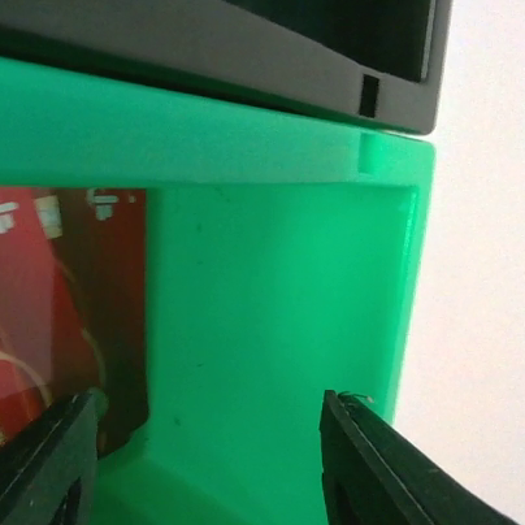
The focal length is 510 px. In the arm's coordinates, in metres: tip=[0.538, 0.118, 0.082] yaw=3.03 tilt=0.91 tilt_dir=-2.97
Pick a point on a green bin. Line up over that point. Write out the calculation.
Green bin: at (231, 458)
Where the gripper would land: (33, 340)
Error right in the picture ≈ 0.030 m
Error up in the picture ≈ -0.033 m
Picture right, in the arm's axes = (cos(yaw), sin(yaw)) = (cos(3.03), sin(3.03)) = (-0.994, 0.111)
Picture up, in the arm's axes = (-sin(yaw), cos(yaw)) = (-0.111, -0.994)
Move = error right × picture right + error up × picture up = 0.030 × (-0.994, 0.111) + (-0.033) × (-0.111, -0.994) = (-0.026, 0.036) m
New position = tip + move = (0.538, 0.118) + (-0.026, 0.036) = (0.512, 0.154) m
Distance to move = √((-0.026)² + 0.036²) = 0.044 m
Lined up before moving (within 0.02 m)? 0.044 ≥ 0.02, so no
